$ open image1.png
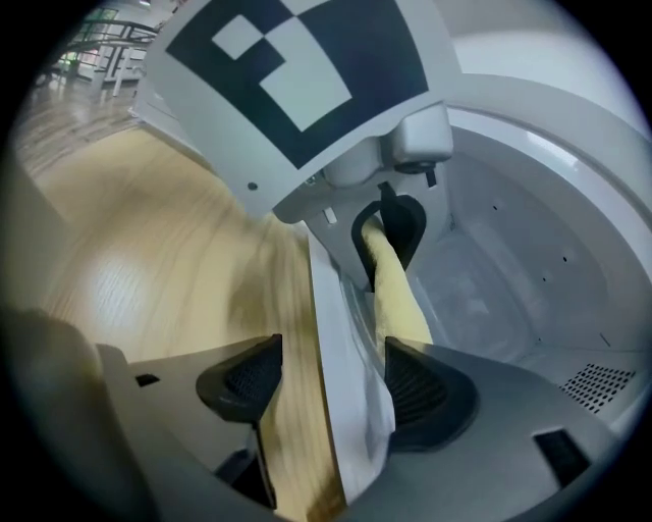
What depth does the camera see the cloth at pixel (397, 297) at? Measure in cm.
9.9
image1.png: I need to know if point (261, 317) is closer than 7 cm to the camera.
No
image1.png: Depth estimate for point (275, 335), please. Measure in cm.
7.3
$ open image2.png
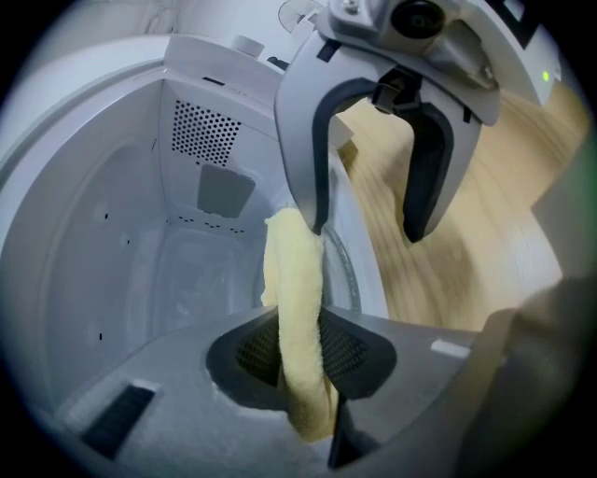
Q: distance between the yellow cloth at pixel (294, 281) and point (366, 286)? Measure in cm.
5.0
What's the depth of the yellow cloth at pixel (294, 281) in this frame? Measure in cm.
9.5
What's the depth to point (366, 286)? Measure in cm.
9.0
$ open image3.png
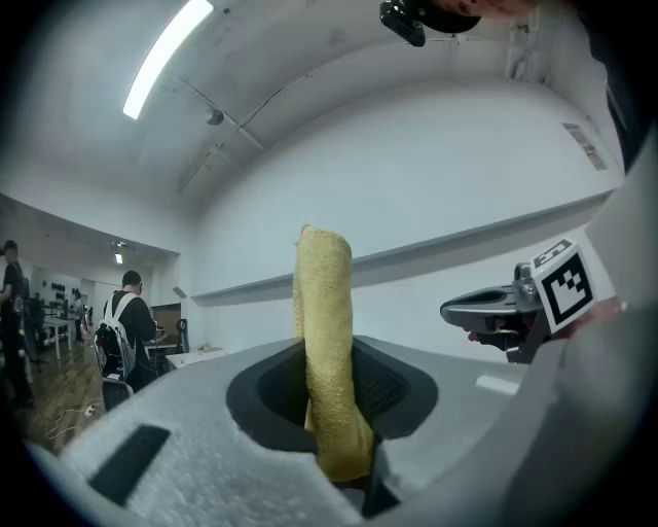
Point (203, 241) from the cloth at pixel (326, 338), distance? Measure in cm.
246.2
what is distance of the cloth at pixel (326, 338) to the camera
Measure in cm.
9.2
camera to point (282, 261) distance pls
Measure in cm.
107.2
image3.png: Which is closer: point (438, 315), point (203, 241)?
point (438, 315)
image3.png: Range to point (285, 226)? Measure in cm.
112.5
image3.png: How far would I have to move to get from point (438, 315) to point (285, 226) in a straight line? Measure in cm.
115.4
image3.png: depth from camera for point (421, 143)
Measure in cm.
77.2
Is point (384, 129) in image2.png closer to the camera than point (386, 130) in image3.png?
Yes
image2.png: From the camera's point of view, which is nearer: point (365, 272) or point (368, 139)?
point (365, 272)
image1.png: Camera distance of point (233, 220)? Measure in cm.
15.2
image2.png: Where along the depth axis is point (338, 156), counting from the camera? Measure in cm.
16.2
